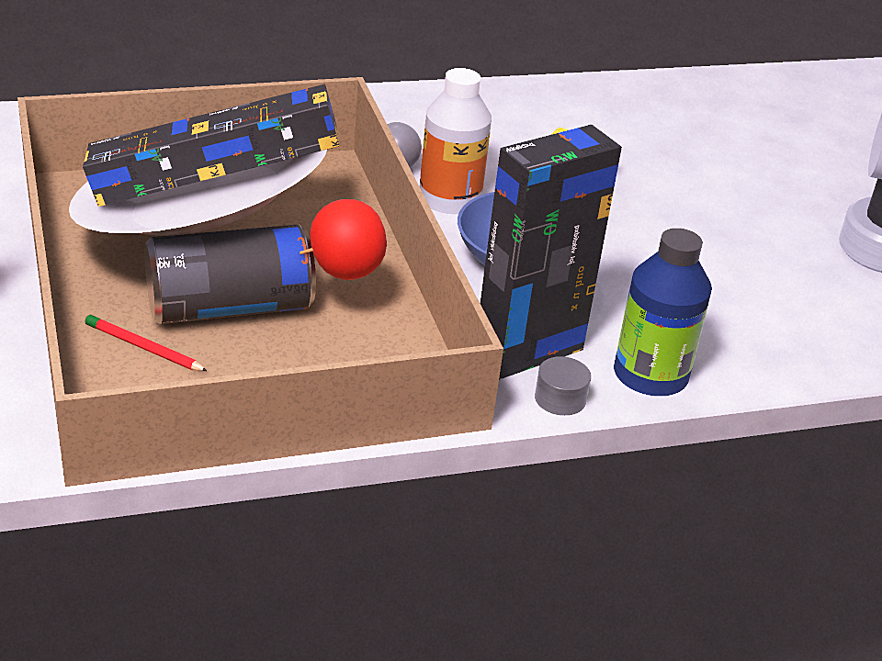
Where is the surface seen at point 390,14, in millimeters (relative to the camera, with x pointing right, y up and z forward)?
(-109, 691, 3076)

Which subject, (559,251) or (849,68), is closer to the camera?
(559,251)

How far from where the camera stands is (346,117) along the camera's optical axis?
1286 millimetres

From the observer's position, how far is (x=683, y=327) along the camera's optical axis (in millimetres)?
1027

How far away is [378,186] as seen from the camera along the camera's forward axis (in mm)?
1234

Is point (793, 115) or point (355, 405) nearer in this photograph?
point (355, 405)

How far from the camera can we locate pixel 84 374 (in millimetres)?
1023

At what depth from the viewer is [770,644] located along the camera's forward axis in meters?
1.745

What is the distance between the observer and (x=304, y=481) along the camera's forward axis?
0.983 metres

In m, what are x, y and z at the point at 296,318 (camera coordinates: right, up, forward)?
(-0.113, 0.010, 1.098)

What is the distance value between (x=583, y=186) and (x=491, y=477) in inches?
39.15

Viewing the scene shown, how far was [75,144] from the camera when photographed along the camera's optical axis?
4.015 ft

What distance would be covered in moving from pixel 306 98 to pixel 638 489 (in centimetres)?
100.9

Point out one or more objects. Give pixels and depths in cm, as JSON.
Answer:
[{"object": "pencil", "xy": [143, 343], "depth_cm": 104.6}]

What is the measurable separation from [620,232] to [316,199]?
0.269m

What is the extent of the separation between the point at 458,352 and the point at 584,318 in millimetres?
153

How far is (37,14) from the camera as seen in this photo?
292.7 centimetres

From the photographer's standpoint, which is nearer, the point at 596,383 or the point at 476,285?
the point at 596,383
